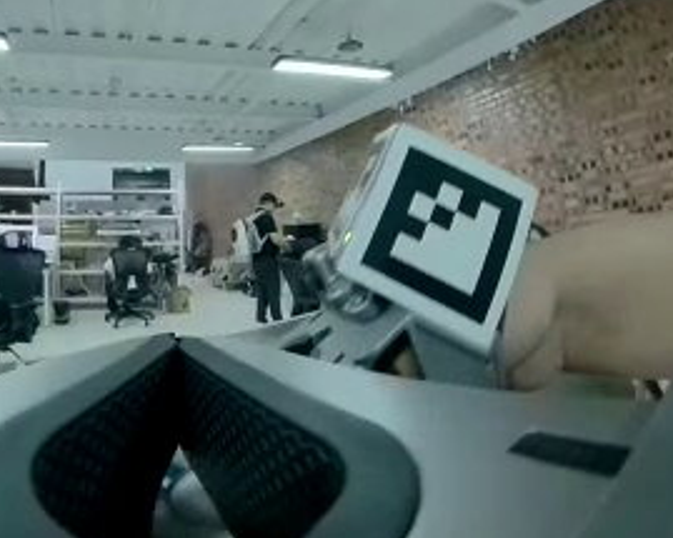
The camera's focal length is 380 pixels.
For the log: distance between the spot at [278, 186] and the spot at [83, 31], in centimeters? Best guess: 357.3 cm.
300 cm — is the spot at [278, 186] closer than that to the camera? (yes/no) no
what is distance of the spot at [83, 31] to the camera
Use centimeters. Maybe 224.4 cm.
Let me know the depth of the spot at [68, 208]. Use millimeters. Maybe 3625 mm.
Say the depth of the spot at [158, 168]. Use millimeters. It's 4027 mm away.
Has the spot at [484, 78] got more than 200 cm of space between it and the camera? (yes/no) yes
